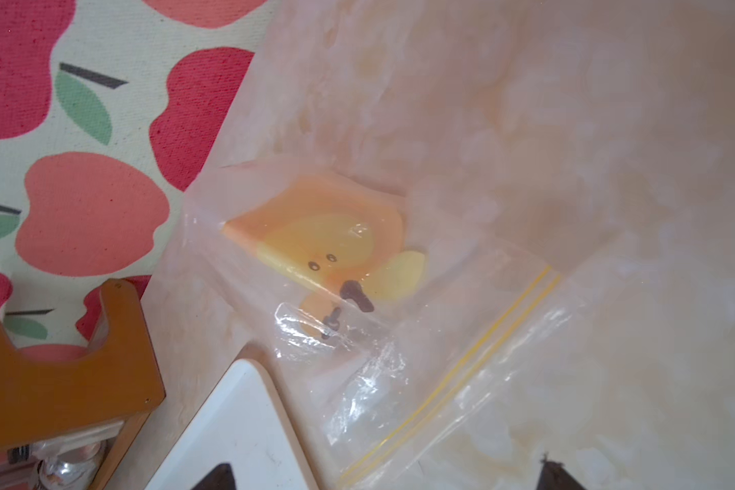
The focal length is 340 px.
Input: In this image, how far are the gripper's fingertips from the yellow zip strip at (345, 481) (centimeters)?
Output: 18.1 cm.
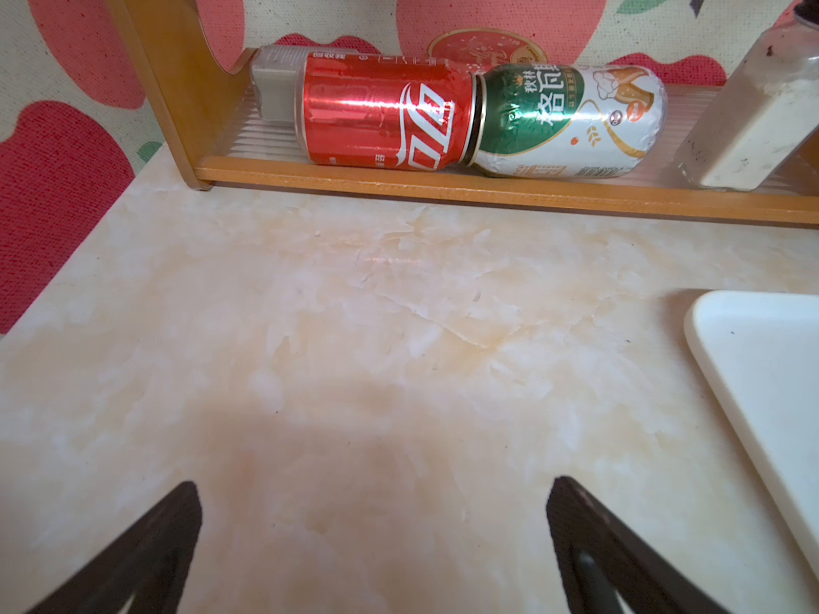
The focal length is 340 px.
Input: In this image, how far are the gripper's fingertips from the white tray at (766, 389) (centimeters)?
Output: 22.0 cm.
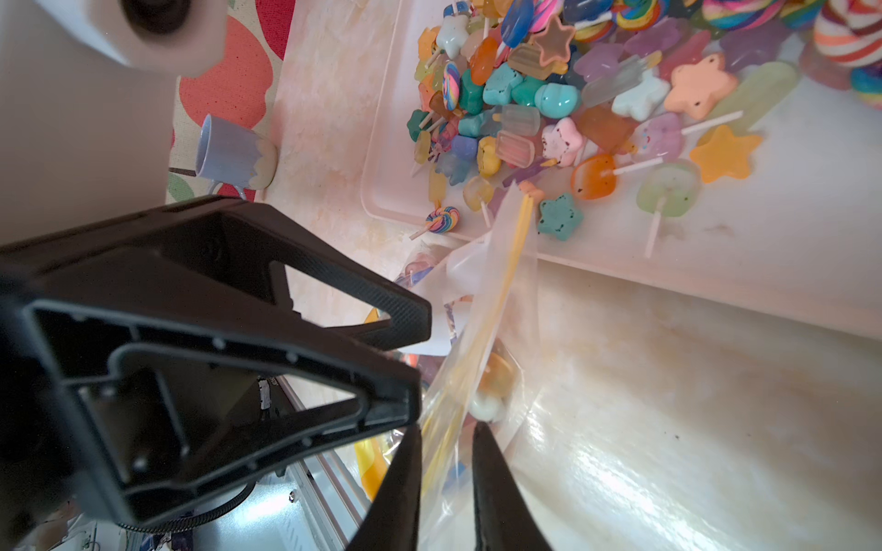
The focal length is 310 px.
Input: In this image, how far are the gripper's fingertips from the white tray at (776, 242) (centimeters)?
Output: 14.2 cm.
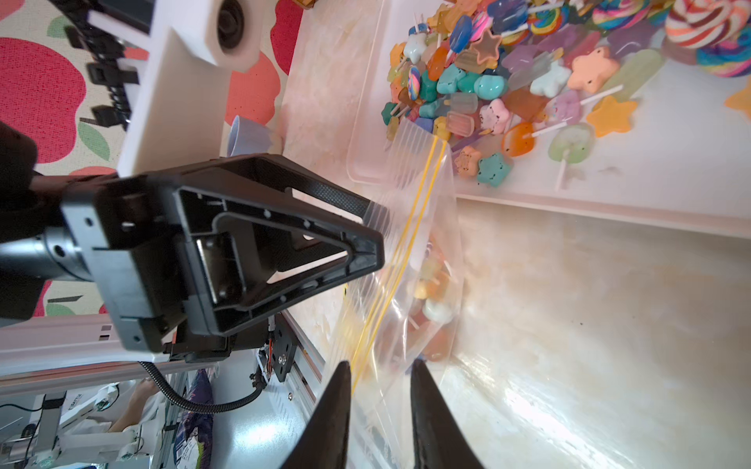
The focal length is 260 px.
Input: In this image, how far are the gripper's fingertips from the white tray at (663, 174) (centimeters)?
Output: 17.0 cm.
